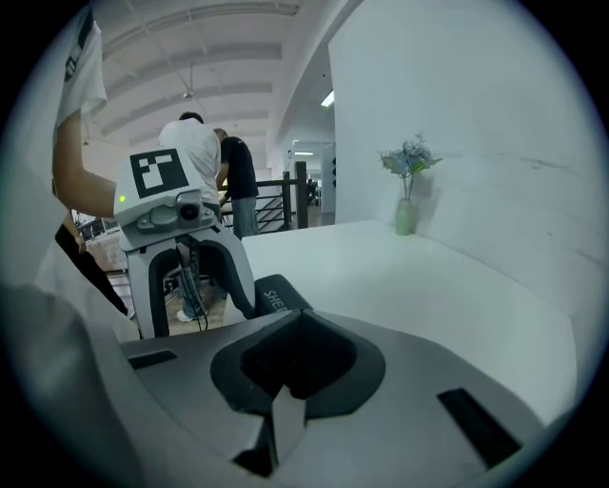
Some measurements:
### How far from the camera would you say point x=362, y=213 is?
Around 0.766 meters.

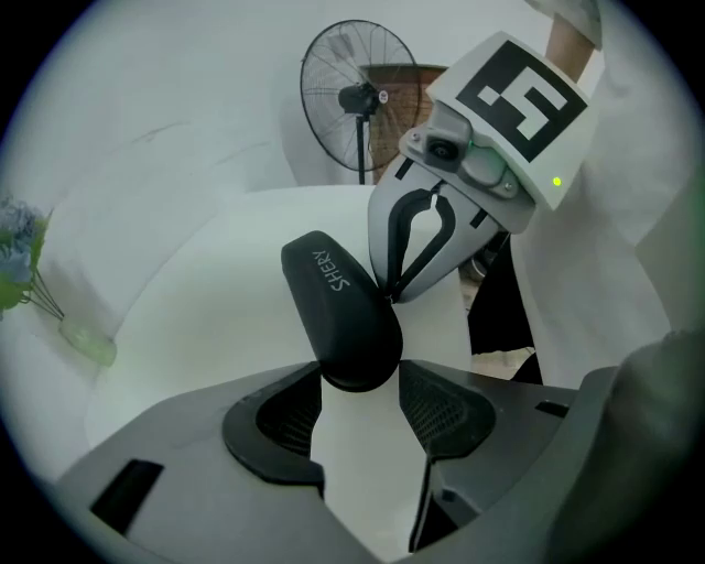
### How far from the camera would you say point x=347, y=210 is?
Around 0.314 meters.

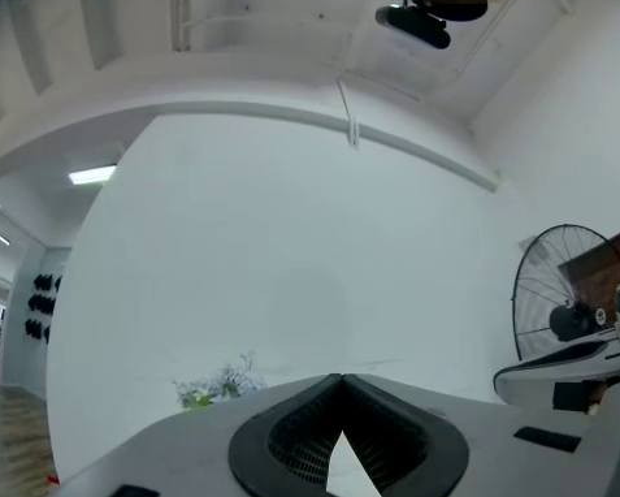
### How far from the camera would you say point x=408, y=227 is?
Around 0.728 meters.

